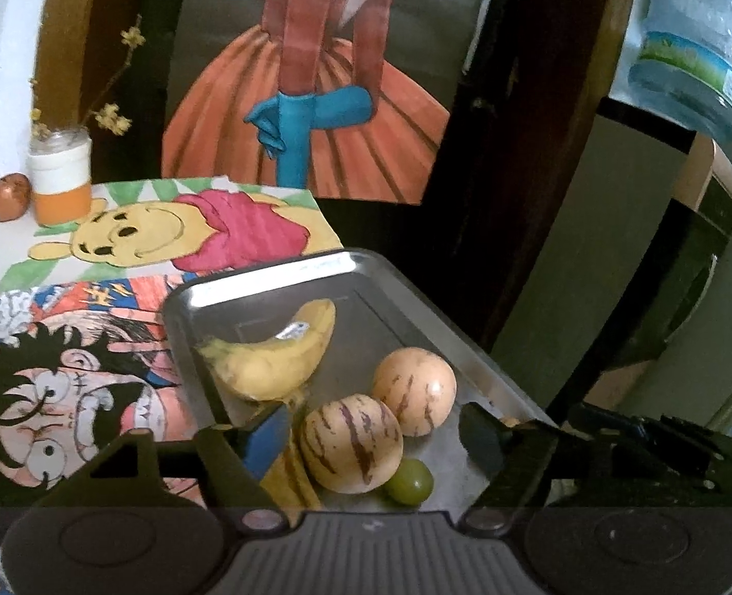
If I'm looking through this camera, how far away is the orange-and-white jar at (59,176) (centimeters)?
Relative to the camera, the orange-and-white jar at (59,176) sits at a depth of 31.0 cm.
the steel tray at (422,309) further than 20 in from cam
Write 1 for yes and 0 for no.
0
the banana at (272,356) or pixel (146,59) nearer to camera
Between the banana at (272,356) and pixel (146,59), the one that comes first in depth is the banana at (272,356).
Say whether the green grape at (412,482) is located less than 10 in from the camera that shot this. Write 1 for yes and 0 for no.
1
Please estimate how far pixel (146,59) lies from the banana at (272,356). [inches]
As the crow flies, pixel (146,59) to the banana at (272,356) is 25.9 in.
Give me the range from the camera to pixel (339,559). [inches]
From where the picture was taken, pixel (339,559) is about 1.9 in away.
